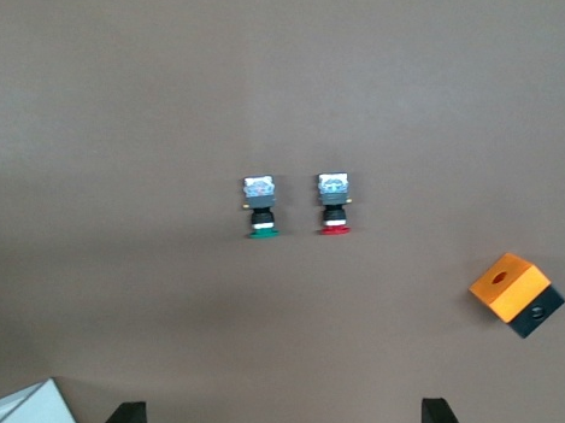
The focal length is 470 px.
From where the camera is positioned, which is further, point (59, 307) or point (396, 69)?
point (59, 307)

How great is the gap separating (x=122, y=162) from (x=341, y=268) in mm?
315

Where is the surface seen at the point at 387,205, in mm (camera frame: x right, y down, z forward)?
(138, -8, 605)

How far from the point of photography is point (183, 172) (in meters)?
0.612

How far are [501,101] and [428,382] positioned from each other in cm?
39.2

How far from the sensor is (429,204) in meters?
0.602

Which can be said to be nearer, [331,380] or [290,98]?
[290,98]

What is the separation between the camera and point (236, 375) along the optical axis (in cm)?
64.3

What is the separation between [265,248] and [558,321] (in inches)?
16.45

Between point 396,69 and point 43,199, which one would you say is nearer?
point 396,69

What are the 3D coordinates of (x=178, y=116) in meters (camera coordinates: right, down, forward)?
(-0.129, -0.119, 0.604)

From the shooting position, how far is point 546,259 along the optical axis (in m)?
0.602

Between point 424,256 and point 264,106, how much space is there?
11.24 inches

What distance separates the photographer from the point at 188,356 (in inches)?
25.30

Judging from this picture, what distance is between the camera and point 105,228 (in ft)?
2.054

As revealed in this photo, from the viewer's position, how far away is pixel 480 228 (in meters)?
0.602

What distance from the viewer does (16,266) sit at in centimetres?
63.8

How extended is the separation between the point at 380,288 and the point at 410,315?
0.187 feet

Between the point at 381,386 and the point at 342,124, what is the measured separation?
364 millimetres

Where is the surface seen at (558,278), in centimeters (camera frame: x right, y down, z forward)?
(37.7, 9.2, 60.5)

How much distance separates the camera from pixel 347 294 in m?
0.622
